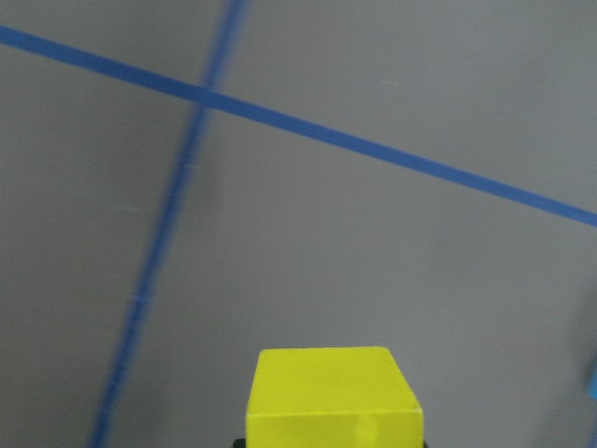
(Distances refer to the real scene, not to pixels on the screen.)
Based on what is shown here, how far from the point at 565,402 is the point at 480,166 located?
227mm

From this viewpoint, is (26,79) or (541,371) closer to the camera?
(26,79)

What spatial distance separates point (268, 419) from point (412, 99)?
26.3cm

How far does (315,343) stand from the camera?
0.327 metres

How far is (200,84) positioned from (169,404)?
0.224 meters

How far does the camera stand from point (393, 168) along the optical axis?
0.322 m

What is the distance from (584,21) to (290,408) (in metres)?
0.378

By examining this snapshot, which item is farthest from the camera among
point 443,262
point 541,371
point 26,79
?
point 541,371

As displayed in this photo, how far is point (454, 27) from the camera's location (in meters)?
0.318

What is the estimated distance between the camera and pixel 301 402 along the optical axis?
125 mm

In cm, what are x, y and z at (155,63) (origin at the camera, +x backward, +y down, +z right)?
(-28.0, -10.5, -9.3)

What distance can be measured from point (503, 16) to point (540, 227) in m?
0.167

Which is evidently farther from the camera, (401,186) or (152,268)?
(401,186)

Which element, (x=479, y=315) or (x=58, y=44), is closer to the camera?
(x=58, y=44)

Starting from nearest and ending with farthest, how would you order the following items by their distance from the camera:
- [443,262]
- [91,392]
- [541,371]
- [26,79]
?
[26,79], [91,392], [443,262], [541,371]

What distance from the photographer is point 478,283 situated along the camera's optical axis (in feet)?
1.140

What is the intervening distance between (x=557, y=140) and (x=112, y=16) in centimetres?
33.9

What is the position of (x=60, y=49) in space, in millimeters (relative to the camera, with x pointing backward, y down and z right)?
(-271, -111, -150)

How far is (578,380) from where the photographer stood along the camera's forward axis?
379 mm

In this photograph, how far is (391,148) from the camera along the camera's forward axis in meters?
0.320

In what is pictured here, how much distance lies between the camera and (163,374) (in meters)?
0.306

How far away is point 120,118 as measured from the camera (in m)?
0.281

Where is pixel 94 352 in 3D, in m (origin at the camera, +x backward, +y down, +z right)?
(-0.295, 0.086, -0.139)
